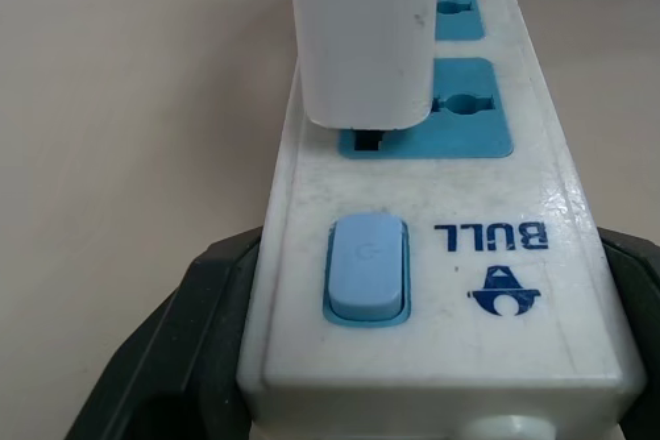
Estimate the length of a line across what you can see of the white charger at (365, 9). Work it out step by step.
Physical span ≈ 2.2 cm
Edges: (294, 9), (435, 9)
Span in pixels = 435 − 294 = 141 px
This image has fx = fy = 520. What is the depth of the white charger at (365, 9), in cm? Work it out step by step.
Distance from the camera = focal length × physical span ÷ span in pixels = 520 × 2.2 ÷ 141 = 8.1 cm
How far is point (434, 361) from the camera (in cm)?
7.1
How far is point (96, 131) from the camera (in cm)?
15.5
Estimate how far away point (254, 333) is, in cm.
7.4
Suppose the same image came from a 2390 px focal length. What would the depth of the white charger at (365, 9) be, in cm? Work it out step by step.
Distance from the camera = focal length × physical span ÷ span in pixels = 2390 × 2.2 ÷ 141 = 37.3 cm
